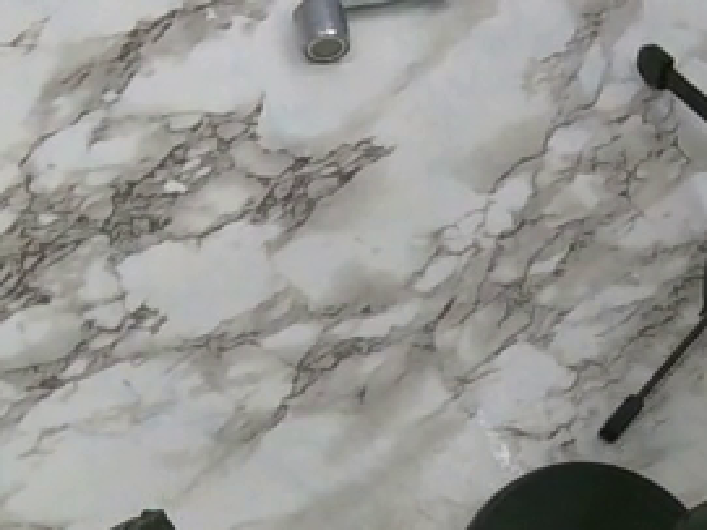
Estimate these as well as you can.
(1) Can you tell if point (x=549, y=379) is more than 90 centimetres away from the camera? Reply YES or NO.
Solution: NO
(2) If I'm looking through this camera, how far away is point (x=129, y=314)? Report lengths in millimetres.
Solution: about 404 millimetres
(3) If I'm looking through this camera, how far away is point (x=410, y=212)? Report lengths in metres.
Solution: about 0.441 metres
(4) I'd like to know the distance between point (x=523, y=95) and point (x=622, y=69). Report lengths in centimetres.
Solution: about 5.6 centimetres
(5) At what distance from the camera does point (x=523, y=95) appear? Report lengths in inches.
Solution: about 18.8 inches
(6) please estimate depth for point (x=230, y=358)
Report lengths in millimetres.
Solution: about 401 millimetres
